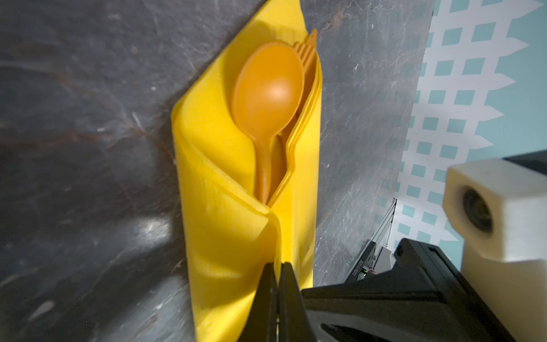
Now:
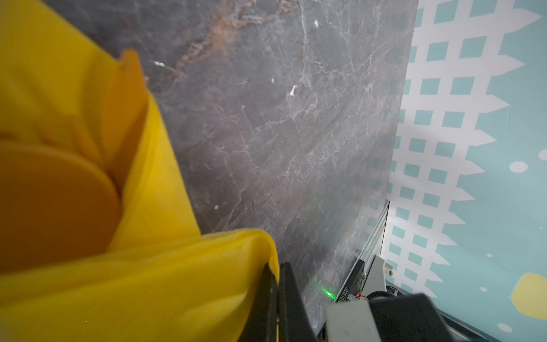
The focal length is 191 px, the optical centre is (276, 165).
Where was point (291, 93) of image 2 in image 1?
[355, 68]
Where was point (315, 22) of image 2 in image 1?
[372, 25]
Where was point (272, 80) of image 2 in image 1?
[349, 56]
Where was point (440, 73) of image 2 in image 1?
[445, 86]
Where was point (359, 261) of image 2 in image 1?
[371, 242]
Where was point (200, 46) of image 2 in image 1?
[328, 25]
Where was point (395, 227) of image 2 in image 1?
[400, 224]
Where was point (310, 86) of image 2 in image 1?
[364, 67]
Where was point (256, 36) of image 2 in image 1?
[348, 26]
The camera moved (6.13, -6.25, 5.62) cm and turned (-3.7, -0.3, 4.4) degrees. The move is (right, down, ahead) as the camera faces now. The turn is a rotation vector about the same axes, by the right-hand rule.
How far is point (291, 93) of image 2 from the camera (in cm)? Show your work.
Same point in image 1: (355, 68)
Lens distortion: small, but non-square pixels can throw off triangulation
Depth by eye ~ 12.4 cm
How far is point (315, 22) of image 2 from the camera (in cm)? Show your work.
Same point in image 1: (372, 25)
Lens distortion: small, but non-square pixels can throw off triangulation
Depth by eye ~ 12.8 cm
